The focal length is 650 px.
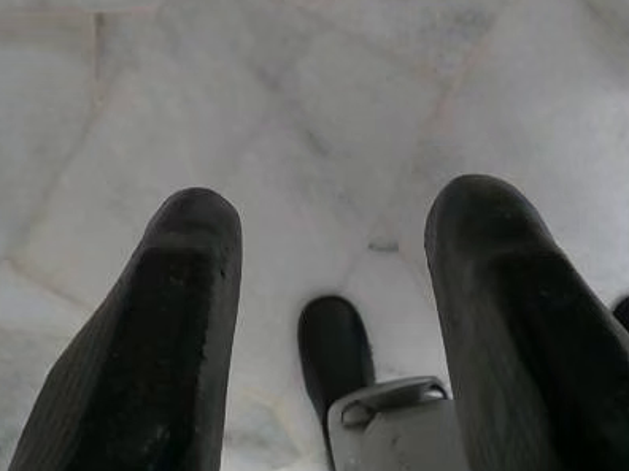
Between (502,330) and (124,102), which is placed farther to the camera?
(124,102)

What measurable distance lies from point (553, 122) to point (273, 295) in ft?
1.114

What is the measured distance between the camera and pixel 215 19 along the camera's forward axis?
2.154 feet

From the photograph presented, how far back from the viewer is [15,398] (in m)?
0.654

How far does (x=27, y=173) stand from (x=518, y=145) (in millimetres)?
508

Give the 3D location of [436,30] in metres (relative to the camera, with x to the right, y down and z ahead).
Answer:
(0.127, -0.214, 0.665)

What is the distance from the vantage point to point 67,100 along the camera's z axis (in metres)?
0.653

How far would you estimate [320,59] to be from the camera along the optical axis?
66.1 cm

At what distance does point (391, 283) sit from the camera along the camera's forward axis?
664mm

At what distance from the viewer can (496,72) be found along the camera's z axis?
66.8 cm

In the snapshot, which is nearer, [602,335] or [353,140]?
[602,335]

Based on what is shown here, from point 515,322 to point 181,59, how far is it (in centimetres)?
63.8

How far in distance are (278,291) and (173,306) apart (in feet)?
1.957

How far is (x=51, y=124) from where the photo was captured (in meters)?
0.653

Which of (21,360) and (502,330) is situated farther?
(21,360)

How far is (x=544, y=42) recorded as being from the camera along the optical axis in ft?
2.199

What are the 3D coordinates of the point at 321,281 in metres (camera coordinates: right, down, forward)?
(0.007, 0.046, 0.661)

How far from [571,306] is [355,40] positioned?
0.630 m

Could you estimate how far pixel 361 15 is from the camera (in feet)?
2.171

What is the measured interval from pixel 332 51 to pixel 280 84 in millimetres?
65

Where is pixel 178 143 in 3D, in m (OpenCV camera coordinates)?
(-0.140, -0.095, 0.657)
